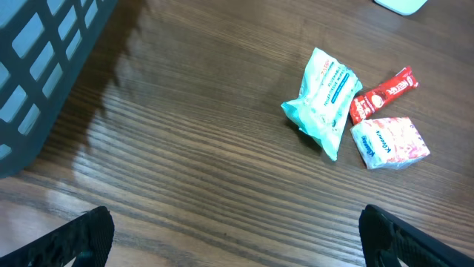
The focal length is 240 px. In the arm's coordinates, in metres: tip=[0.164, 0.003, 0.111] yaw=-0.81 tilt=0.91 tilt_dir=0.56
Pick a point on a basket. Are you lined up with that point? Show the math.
Basket: at (49, 28)
Where the gripper would land, going straight down: (198, 231)
Error right in the image ≈ -0.114 m
Error up in the image ≈ 0.114 m
Image right, in the arm's axes = (cos(yaw), sin(yaw)) = (cos(-0.81), sin(-0.81)) = (0.689, -0.724)
Image up, in the arm's axes = (-sin(yaw), cos(yaw)) = (0.724, 0.689)
Move = error right · image right + error up · image up = -0.114 · (0.689, -0.724) + 0.114 · (0.724, 0.689) = (0.004, 0.161) m
New position = tip + move = (0.164, 0.003) + (0.004, 0.161) = (0.168, 0.164) m
Length of the move = √(0.004² + 0.161²) = 0.161 m
Lined up (within 0.02 m)? 0.161 ≥ 0.02, so no
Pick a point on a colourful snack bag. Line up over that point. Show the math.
Colourful snack bag: at (318, 110)
Where the gripper would land, going straight down: (198, 231)
Error right in the image ≈ 0.115 m
Error up in the image ≈ 0.121 m
Image right, in the arm's axes = (cos(yaw), sin(yaw)) = (cos(-0.81), sin(-0.81)) = (0.689, -0.724)
Image up, in the arm's axes = (-sin(yaw), cos(yaw)) = (0.724, 0.689)
Move = error right · image right + error up · image up = 0.115 · (0.689, -0.724) + 0.121 · (0.724, 0.689) = (0.167, 0.000) m
New position = tip + move = (0.164, 0.003) + (0.167, 0.000) = (0.331, 0.003) m
Length of the move = √(0.167² + 0.000²) = 0.167 m
Lined up to begin with (within 0.02 m)? 0.167 ≥ 0.02, so no
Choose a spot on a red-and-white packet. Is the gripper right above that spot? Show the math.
Red-and-white packet: at (367, 103)
Where the gripper would land, going straight down: (198, 231)
Error right in the image ≈ 0.203 m
Error up in the image ≈ 0.156 m
Image right, in the arm's axes = (cos(yaw), sin(yaw)) = (cos(-0.81), sin(-0.81)) = (0.689, -0.724)
Image up, in the arm's axes = (-sin(yaw), cos(yaw)) = (0.724, 0.689)
Move = error right · image right + error up · image up = 0.203 · (0.689, -0.724) + 0.156 · (0.724, 0.689) = (0.253, -0.039) m
New position = tip + move = (0.164, 0.003) + (0.253, -0.039) = (0.417, -0.036) m
Length of the move = √(0.253² + (-0.039)²) = 0.256 m
Lined up (within 0.02 m)? 0.256 ≥ 0.02, so no
